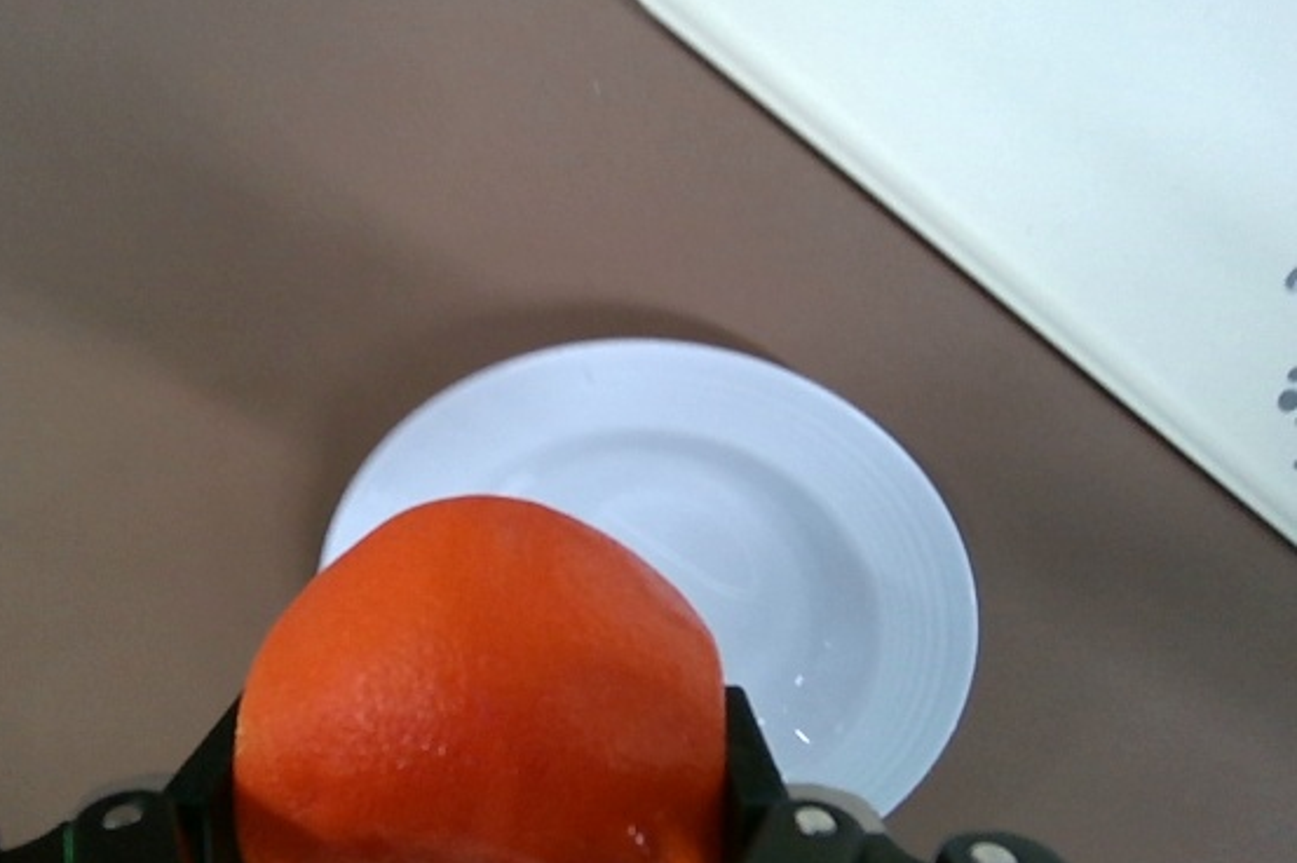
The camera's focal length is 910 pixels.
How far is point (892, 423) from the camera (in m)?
0.299
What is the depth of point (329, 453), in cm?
32.3
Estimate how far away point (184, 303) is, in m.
0.308
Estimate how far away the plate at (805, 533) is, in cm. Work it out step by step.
Physical size ≈ 19.6 cm
Edges: (423, 405), (973, 662)
Size in the image = √((973 − 423)² + (662 − 405)²) = 607 px
Depth = focal length × physical size / size in the image = 910 × 19.6 / 607 = 29.4 cm
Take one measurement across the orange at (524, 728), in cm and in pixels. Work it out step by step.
Physical size ≈ 6.9 cm
Edges: (238, 728), (723, 728)
Size in the image = 723 − 238 = 485 px
